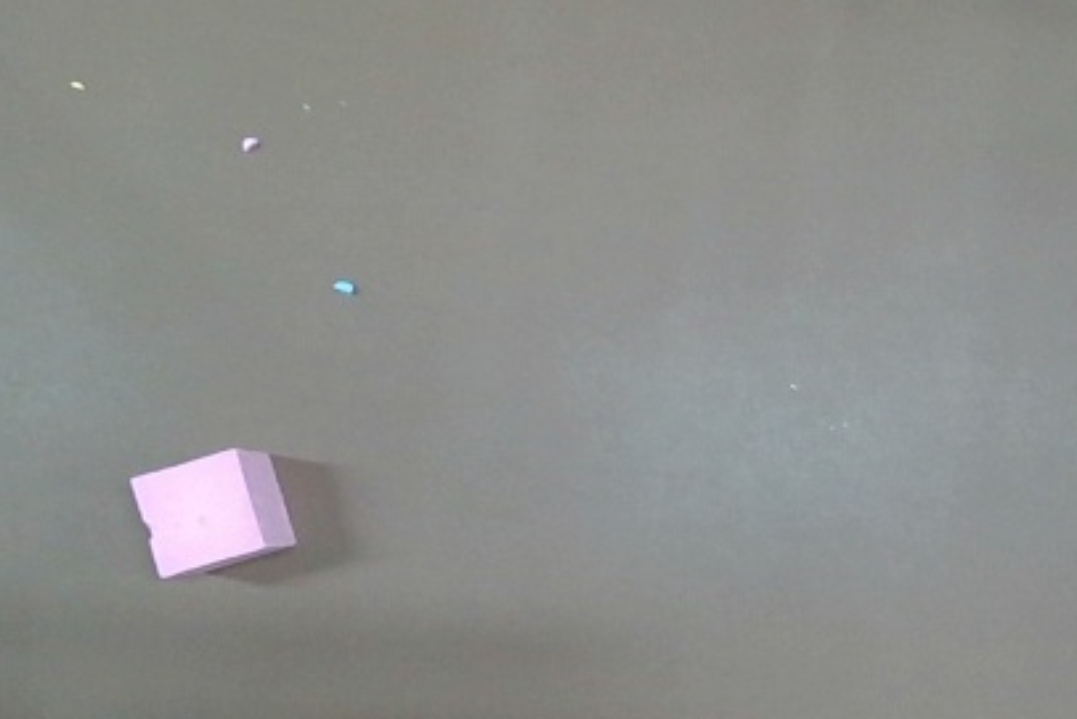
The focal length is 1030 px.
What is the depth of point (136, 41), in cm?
63.7
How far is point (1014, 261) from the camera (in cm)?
66.1
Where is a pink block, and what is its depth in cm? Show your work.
Pixel: (213, 510)
Edge pixels: (198, 461), (228, 562)
Size in the image = sqrt((228 - 198)**2 + (562 - 461)**2) = 105 px
Physical size ~ 6.0 cm
Depth = focal length * physical size / size in the image = 1030 * 6.0 / 105 = 58.9 cm
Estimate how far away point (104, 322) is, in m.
0.634
